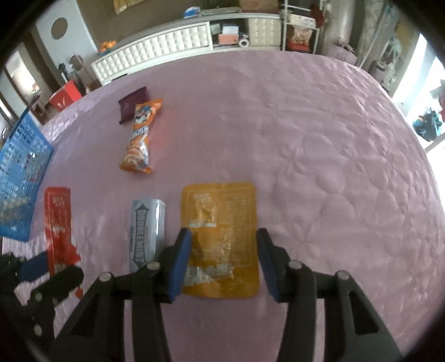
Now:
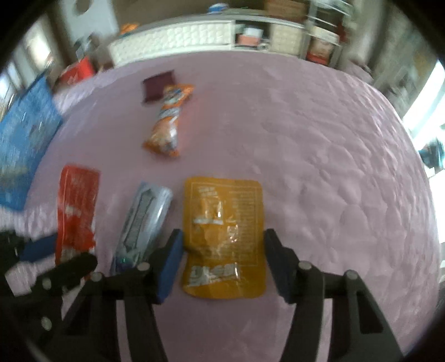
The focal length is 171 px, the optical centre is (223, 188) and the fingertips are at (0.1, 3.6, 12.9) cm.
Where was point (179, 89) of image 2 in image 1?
[148, 106]
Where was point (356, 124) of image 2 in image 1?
[335, 107]
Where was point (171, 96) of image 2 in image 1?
[141, 114]
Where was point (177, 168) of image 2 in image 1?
[151, 184]
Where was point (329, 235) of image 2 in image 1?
[307, 230]
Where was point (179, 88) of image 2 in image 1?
[148, 105]
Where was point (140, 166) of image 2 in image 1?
[120, 187]
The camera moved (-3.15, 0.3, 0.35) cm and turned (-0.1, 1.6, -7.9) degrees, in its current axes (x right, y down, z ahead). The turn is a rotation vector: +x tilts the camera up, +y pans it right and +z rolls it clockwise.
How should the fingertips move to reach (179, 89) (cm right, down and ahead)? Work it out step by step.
Same point in image 1: (148, 106)
Lens distortion: too large to triangulate
Depth ≈ 18.0 cm
Right of the camera ≈ -5.4 cm
Down from the camera ≈ -12.3 cm
From the fingertips = (right, down, depth) - fingertips = (-5.4, -12.3, 18.0) - (0.1, 3.6, 12.9) = (-5.5, -15.9, 5.1) cm
Would the fingertips close on that exact spot? no
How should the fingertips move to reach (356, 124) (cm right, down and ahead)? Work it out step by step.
Same point in image 1: (335, 107)
Lens distortion: too large to triangulate
Depth ≈ 18.2 cm
Right of the camera ≈ 19.7 cm
Down from the camera ≈ -9.6 cm
From the fingertips = (right, down, depth) - fingertips = (19.7, -9.6, 18.2) - (0.1, 3.6, 12.9) = (19.6, -13.2, 5.3) cm
Would the fingertips close on that exact spot? no
